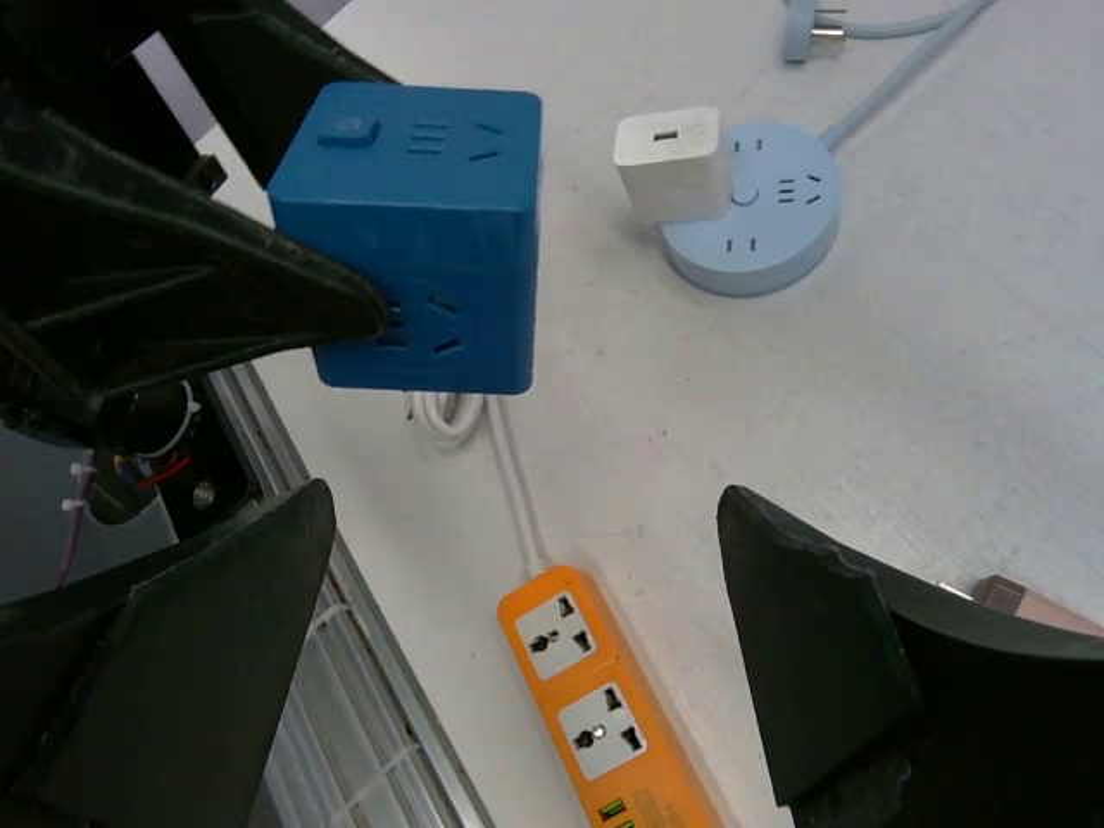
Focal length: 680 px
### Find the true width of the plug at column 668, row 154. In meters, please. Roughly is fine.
0.06 m or so.

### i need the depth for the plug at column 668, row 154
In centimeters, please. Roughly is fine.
Somewhere near 34 cm.

